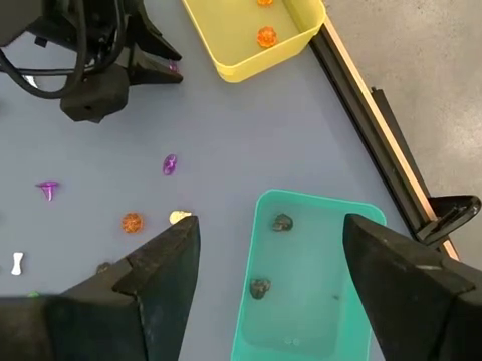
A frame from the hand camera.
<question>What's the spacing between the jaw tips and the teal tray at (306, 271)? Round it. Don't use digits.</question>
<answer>Eleven inches.</answer>
